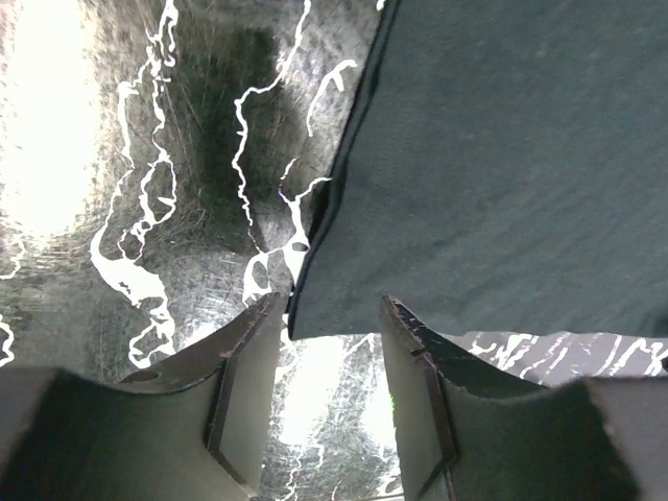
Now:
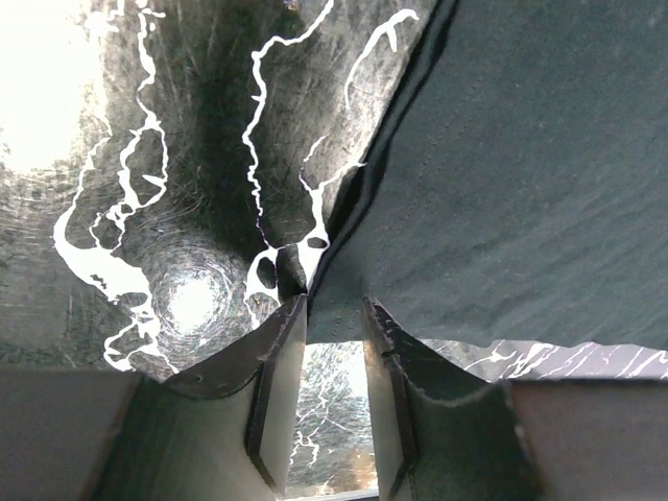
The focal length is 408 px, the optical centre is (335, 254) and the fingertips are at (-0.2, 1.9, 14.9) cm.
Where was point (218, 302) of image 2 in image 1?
[221, 302]
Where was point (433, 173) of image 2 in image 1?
[386, 181]
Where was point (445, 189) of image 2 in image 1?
[399, 194]
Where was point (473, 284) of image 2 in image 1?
[439, 277]
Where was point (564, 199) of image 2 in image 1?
[505, 198]
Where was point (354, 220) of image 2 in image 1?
[326, 224]
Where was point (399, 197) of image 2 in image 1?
[360, 202]
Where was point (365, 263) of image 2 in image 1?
[340, 261]
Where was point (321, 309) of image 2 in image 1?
[307, 305]
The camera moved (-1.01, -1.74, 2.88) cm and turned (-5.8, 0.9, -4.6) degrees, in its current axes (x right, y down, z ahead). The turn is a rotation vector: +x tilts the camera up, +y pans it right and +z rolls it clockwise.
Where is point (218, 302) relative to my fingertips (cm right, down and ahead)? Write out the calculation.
Match in image 1: (221, 302)
Lens distortion: small
Without the rotation = (221, 302) rotated by (5.8, -0.9, 4.6) degrees = (213, 251)
Shift in y = 251 - 302 = -51 px
Pixels from centre = 251 - 254 = -3 px
Depth = (focal length × move down - pixels from centre × move ahead) / shift = (408 × (-1.74) - (-3) × 2.88) / (-51) = (-709.92 - (-8.64)) / (-51) = -701.28 / (-51) = 13.8 cm
Right of the camera = (x - centre x) × depth / focal length = (218 - 335) × 13.8 / 408 = -4.0 cm
Down from the camera = (y - centre y) × depth / focal length = (302 - 254) × 13.8 / 408 = 1.6 cm
From the fingertips = (right, down, depth) - fingertips = (-4.0, 1.6, 13.8) - (-0.2, 1.9, 14.9) = (-3.8, -0.3, -1.1) cm
Between the fingers? maybe
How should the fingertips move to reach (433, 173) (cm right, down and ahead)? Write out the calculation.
Match in image 1: (386, 181)
Lens distortion: small
Without the rotation = (386, 181) rotated by (5.8, -0.9, 4.6) degrees = (388, 142)
Shift in x = 388 - 433 = -45 px
Pixels from centre = 388 - 335 = 53 px
Depth = (focal length × move right - pixels from centre × move ahead) / shift = (408 × (-1.01) - 53 × 2.88) / (-45) = (-412.08 - 152.64) / (-45) = -564.72 / (-45) = 12.5 cm
Right of the camera = (x - centre x) × depth / focal length = (433 - 335) × 12.5 / 408 = 3.0 cm
Down from the camera = (y - centre y) × depth / focal length = (173 - 254) × 12.5 / 408 = -2.5 cm
From the fingertips = (right, down, depth) - fingertips = (3.0, -2.5, 12.5) - (-0.2, 1.9, 14.9) = (3.2, -4.4, -2.4) cm
Between the fingers? no
